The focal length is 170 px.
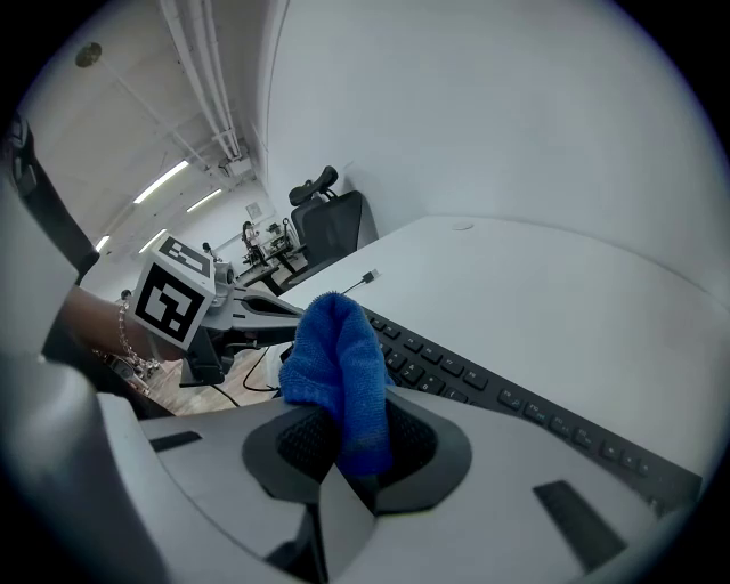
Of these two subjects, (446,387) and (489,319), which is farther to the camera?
(489,319)

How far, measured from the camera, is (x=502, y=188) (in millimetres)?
306

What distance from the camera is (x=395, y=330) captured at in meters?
0.18

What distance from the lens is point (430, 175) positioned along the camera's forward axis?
457 mm

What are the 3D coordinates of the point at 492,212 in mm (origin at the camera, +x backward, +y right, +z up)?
(-364, 340, 222)

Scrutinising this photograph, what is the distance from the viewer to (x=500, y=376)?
100mm

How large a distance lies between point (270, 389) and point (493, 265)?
1.214ft

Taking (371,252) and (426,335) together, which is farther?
(371,252)

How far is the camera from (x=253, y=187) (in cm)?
360.3

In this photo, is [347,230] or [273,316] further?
[347,230]

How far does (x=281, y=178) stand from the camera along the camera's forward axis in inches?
79.61

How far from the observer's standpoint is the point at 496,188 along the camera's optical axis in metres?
0.32

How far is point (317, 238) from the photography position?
3.522 feet

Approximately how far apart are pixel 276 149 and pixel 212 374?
2.44 metres

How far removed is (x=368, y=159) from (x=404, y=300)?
712mm

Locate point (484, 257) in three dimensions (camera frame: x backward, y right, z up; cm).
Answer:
(-25.9, 21.1, 7.0)

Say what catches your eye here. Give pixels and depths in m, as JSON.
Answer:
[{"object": "cloth", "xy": [339, 371], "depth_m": 0.093}]

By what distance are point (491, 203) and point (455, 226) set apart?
11.5 centimetres
